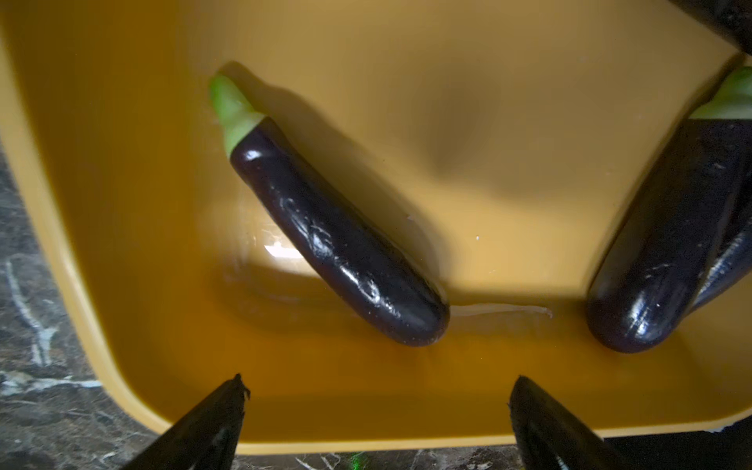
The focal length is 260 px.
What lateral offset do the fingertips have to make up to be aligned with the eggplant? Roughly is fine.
22 millimeters left

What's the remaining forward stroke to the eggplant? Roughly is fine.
roughly 49 millimeters

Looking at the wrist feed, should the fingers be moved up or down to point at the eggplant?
up

